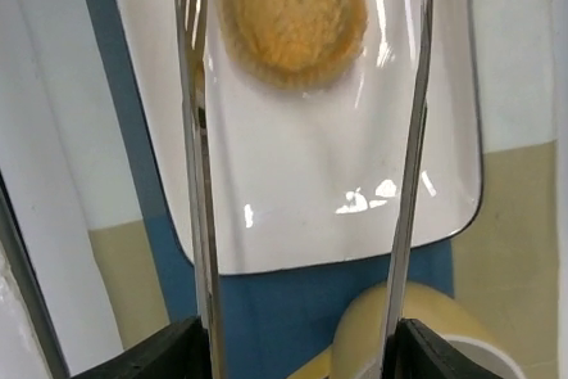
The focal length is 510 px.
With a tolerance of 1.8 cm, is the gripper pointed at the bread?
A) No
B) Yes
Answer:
A
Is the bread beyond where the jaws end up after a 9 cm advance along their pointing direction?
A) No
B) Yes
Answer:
B
